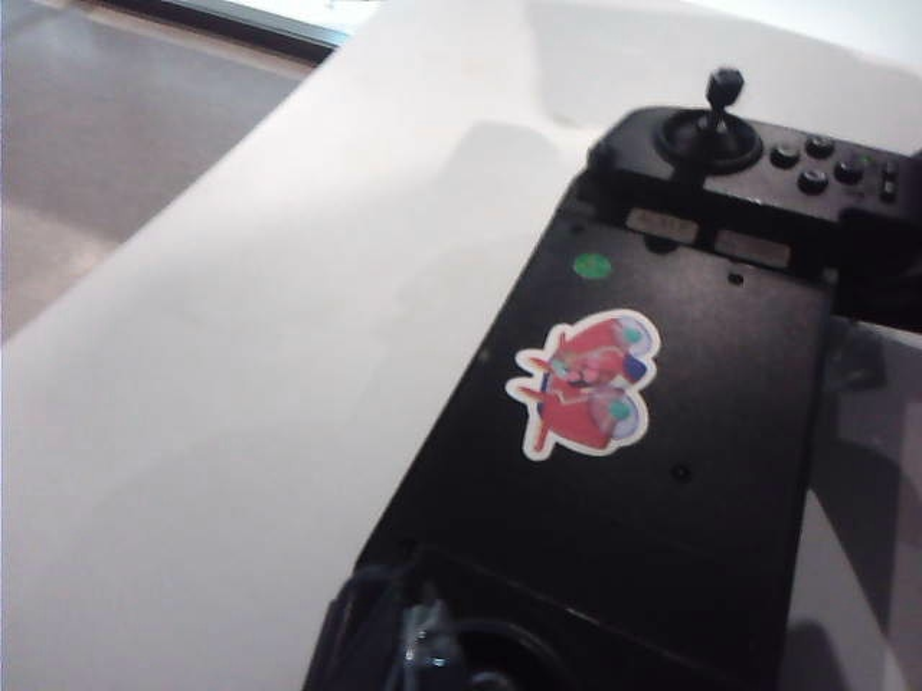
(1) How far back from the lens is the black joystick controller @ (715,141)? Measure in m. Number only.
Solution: 0.20
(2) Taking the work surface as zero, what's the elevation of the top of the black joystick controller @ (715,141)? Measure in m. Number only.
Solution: 0.06
